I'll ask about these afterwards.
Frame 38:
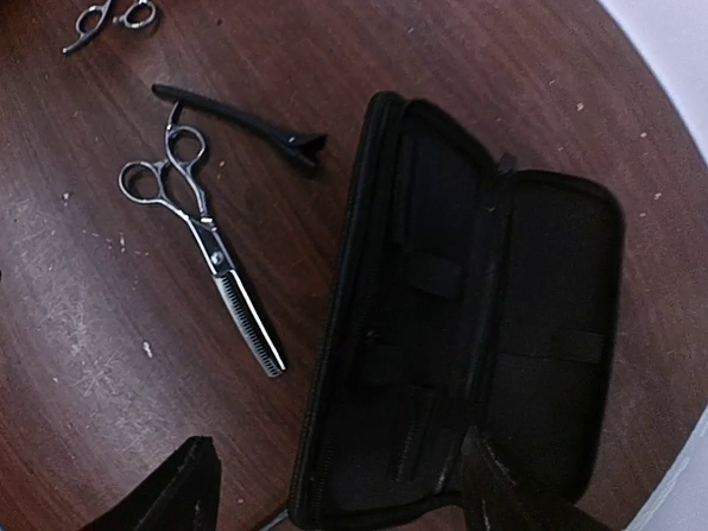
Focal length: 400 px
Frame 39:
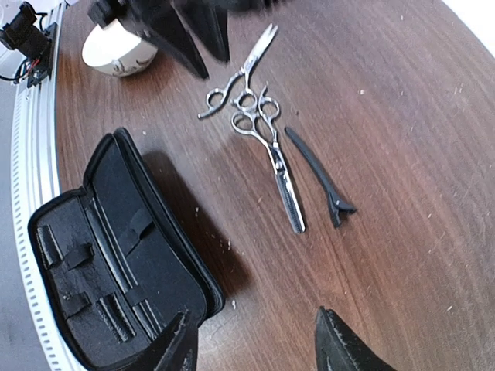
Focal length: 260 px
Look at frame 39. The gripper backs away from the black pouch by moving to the right.
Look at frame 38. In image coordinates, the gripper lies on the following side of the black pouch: left.
